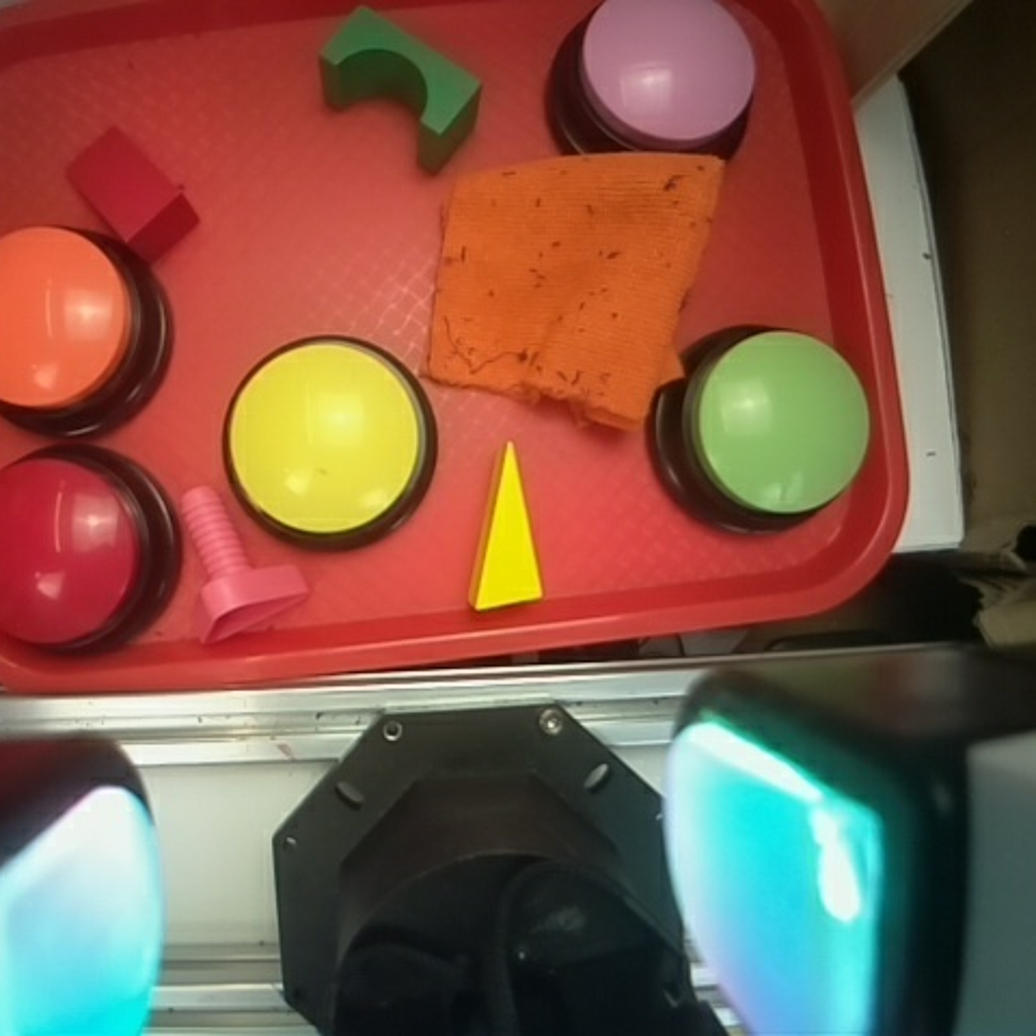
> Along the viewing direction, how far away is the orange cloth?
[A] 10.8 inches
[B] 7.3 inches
A
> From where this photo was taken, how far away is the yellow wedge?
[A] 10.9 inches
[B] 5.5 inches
A
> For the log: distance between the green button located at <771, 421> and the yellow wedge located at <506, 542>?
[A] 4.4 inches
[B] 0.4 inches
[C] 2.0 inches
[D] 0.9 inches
A
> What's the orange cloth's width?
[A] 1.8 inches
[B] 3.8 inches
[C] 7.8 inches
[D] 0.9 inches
B
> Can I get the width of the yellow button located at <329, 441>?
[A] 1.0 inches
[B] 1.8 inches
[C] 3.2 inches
C
